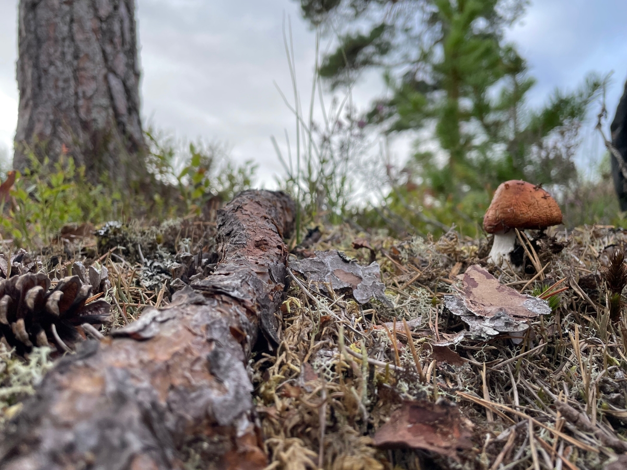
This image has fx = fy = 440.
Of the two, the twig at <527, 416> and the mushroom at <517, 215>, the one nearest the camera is the twig.
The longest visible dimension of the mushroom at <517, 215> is 54 mm.
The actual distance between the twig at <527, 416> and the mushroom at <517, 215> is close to 131 mm.
